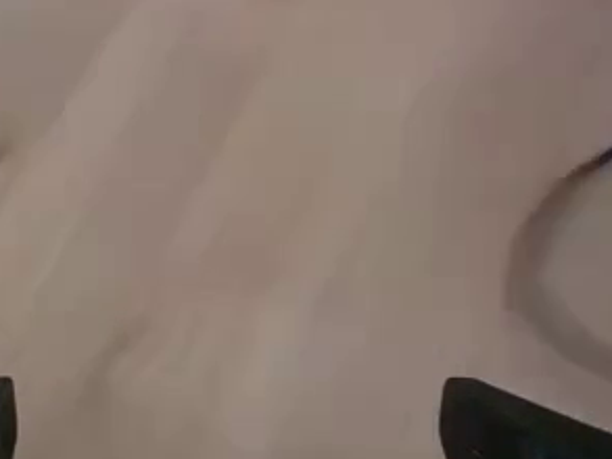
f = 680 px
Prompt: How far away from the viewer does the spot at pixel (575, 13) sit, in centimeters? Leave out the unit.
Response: 23.0

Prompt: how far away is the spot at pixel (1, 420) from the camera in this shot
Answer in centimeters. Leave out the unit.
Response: 9.0

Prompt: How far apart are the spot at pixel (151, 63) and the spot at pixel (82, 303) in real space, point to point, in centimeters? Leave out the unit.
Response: 7.6

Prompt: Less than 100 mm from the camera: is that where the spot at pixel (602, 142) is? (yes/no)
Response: No.

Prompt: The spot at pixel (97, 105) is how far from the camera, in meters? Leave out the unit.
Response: 0.186

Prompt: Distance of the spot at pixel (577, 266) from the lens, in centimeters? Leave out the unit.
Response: 19.1

